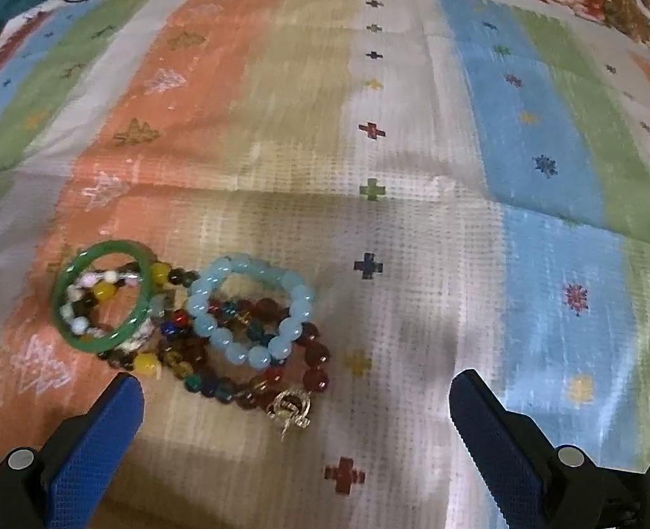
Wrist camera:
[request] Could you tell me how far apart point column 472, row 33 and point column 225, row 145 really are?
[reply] 12.1 in.
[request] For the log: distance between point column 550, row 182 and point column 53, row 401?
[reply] 14.5 in.
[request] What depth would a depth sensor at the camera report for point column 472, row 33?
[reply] 13.9 in.
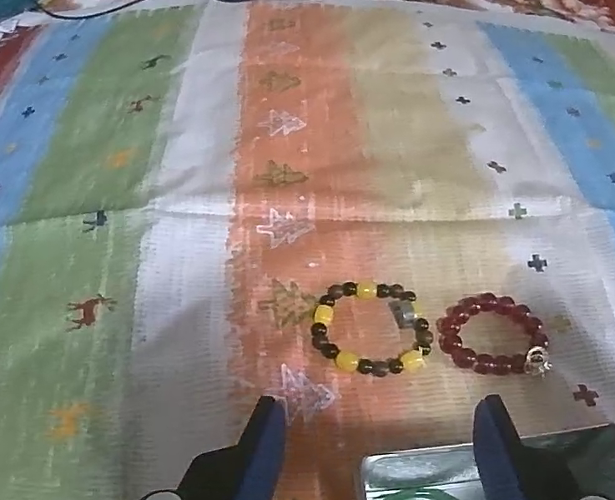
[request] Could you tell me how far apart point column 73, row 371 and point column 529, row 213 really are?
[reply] 14.3 in.
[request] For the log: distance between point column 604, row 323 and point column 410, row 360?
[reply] 6.2 in.
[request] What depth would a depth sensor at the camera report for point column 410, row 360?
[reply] 12.2 in.
